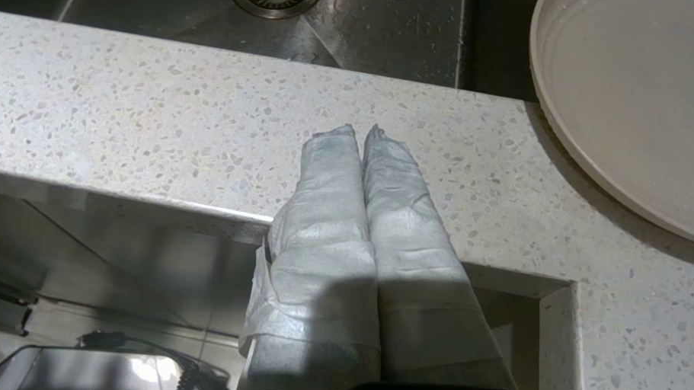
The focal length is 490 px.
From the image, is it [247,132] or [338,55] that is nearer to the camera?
[247,132]

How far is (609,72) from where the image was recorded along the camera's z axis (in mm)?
293

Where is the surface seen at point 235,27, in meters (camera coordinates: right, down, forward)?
(-0.133, -0.199, 0.568)

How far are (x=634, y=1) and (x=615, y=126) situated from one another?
0.326 feet

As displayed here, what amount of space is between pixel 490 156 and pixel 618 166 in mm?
68

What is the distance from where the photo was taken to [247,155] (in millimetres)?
257

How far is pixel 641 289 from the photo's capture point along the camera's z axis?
239 millimetres

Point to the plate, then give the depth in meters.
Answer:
(673,91), 0.289 meters

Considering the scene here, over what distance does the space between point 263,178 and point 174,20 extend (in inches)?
16.03

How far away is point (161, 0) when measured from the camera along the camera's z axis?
0.577m

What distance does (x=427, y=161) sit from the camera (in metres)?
0.260

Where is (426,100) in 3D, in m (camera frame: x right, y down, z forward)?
(0.044, -0.053, 0.276)

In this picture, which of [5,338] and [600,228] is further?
[5,338]

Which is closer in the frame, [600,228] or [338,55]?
[600,228]

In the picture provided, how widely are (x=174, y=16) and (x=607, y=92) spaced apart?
48.1 centimetres

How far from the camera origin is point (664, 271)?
9.59 inches

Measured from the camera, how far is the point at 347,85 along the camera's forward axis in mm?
278

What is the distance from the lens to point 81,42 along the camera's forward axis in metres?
0.276
